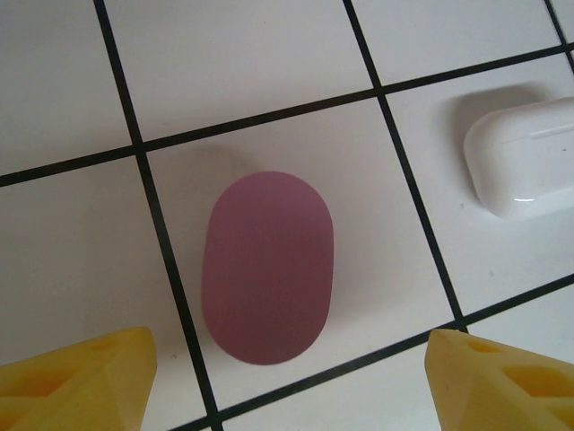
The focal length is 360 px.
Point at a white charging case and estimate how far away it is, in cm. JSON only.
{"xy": [518, 148], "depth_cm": 13.3}
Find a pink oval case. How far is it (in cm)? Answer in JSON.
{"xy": [267, 259], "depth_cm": 10.9}
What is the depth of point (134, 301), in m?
0.123
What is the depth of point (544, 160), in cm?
13.4
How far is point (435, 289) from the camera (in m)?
0.140
